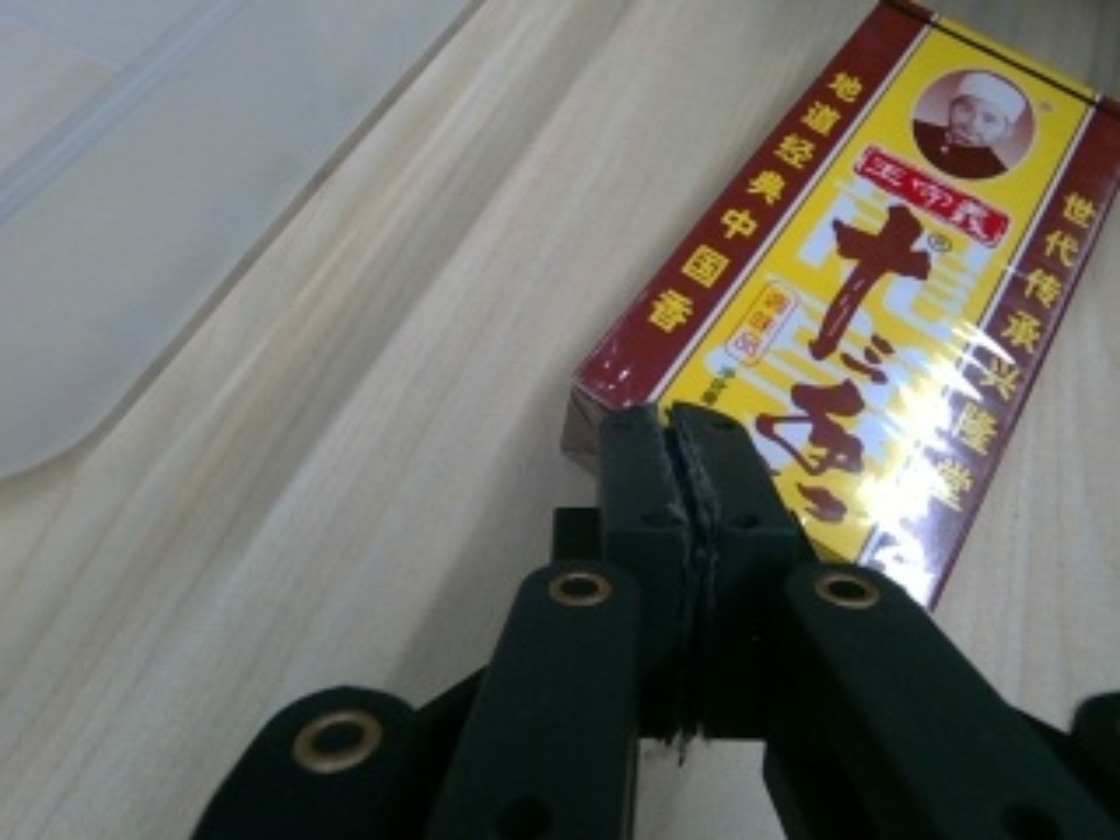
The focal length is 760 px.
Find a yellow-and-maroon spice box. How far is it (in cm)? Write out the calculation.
Location: (848, 309)
Endpoints: (708, 214), (1041, 362)
Size in pixels = sqrt((1041 - 708)^2 + (362 - 214)^2) = 364 px
True size ≈ 5.7 cm
Distance from the camera = focal length * true size / size in pixels = 760 * 5.7 / 364 = 11.9 cm
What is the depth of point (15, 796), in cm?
9.8
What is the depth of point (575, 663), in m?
0.06
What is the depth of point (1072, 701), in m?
0.12
